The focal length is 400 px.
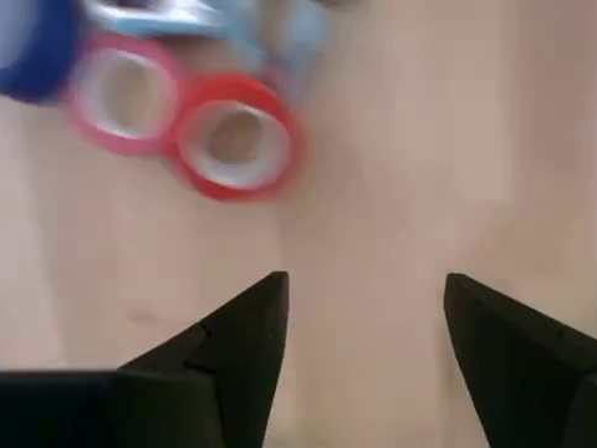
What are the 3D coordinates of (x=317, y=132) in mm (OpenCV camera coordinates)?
(11, -52, 228)

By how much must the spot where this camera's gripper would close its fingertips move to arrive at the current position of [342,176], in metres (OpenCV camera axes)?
(0.005, -0.046, 0.123)

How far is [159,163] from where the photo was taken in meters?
0.24

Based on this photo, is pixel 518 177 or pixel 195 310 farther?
pixel 195 310

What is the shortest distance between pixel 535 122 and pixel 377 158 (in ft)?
0.30

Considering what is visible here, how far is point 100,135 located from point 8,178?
0.08 m

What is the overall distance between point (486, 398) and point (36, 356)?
277mm

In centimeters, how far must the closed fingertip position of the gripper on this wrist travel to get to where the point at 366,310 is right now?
13.9

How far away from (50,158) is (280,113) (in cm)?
14.4

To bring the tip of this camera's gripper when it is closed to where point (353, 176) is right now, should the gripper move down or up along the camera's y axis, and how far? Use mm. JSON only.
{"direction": "up", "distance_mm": 46}

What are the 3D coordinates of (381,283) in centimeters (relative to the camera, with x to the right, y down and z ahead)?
(5.0, 3.5, 23.8)

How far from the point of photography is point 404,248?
23.3 cm

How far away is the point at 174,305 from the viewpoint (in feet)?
0.82

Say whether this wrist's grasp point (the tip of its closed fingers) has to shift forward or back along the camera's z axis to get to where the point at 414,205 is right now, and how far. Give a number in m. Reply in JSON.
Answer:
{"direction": "forward", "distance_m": 0.121}

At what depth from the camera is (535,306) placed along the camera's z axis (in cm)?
23.1

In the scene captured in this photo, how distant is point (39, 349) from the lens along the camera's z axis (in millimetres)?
264

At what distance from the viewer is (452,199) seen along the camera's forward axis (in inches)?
8.92

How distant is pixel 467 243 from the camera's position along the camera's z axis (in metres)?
0.23

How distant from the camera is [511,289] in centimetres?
23.1

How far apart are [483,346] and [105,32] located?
0.723 feet

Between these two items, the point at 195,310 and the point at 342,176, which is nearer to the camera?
the point at 342,176

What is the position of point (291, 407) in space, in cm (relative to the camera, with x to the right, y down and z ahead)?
(-0.4, 11.6, 25.5)

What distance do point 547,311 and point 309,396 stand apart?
156 millimetres

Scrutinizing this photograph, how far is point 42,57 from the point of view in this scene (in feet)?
0.65

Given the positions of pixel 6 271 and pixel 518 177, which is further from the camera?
pixel 6 271
